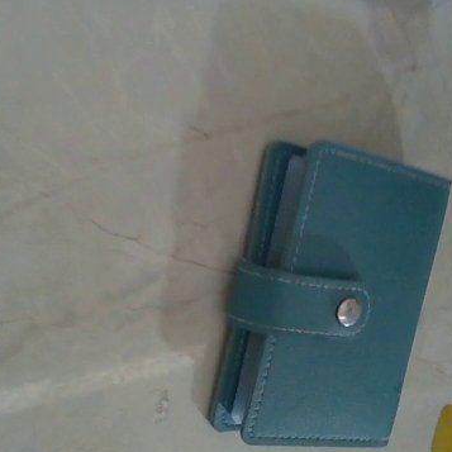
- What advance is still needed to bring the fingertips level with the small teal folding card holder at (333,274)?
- Around 7.7 cm forward.
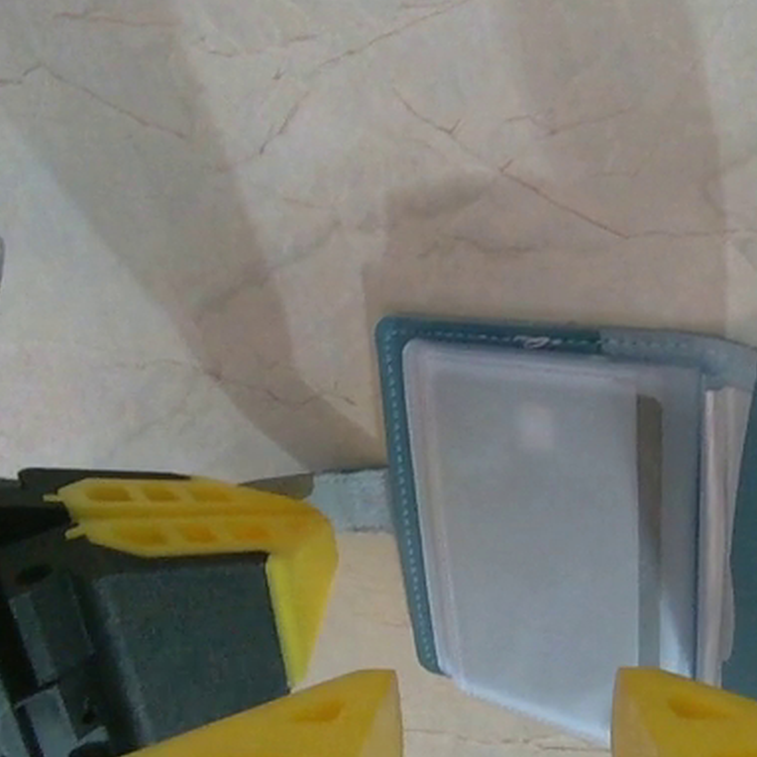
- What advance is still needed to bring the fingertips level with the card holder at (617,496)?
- Around 7.2 cm forward.
